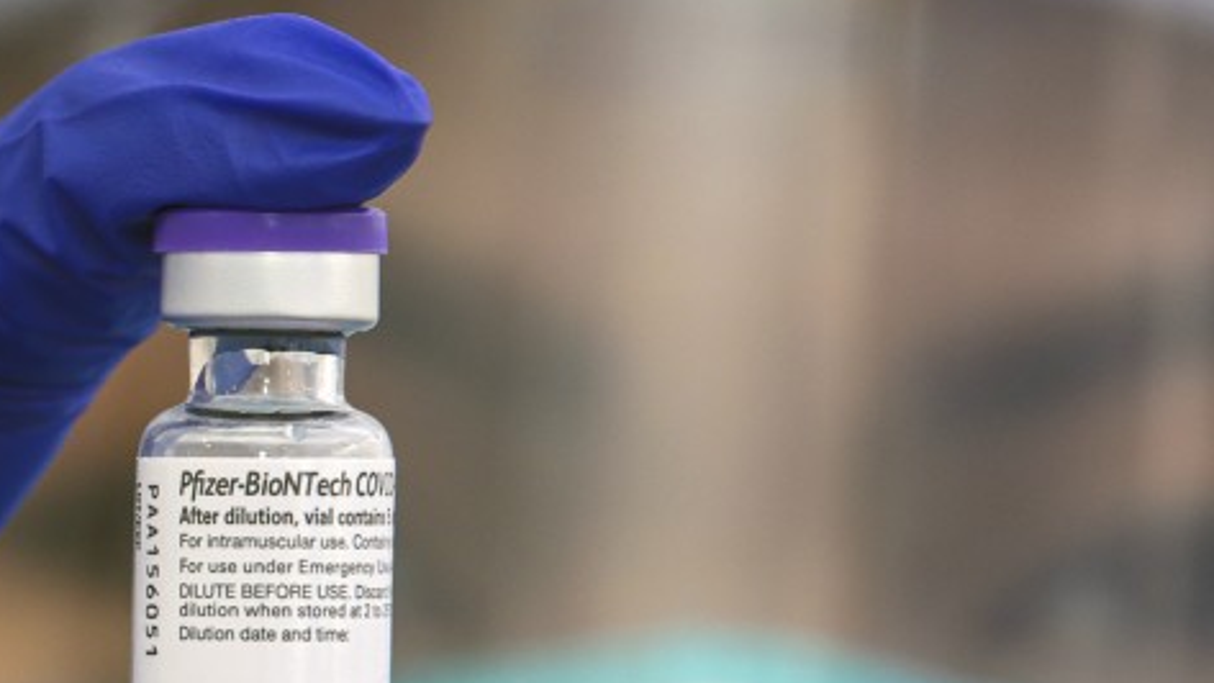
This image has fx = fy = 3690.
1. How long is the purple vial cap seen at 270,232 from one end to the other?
0.6in
